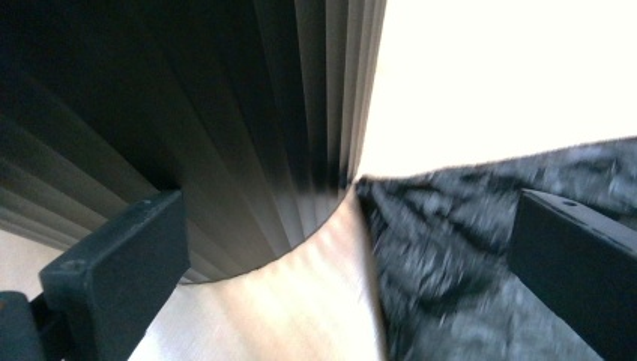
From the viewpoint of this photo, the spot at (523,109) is 213 mm away.
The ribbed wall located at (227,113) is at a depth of 87 mm.
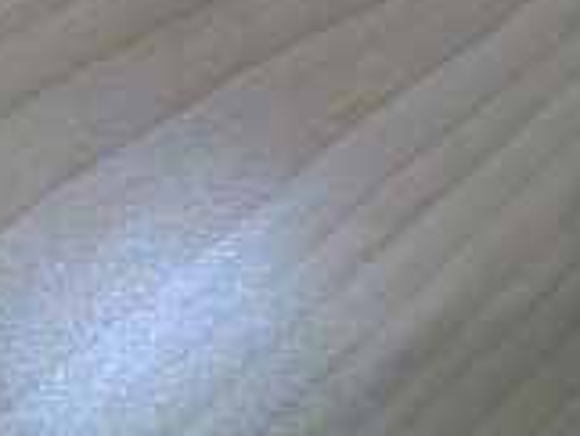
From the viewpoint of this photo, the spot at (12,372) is 92 mm away.
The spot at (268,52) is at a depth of 115 mm.
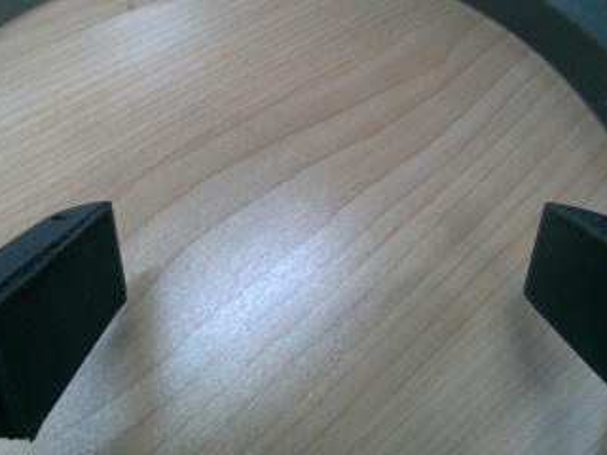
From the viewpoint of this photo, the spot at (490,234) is 119 mm away.
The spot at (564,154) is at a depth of 135 mm.
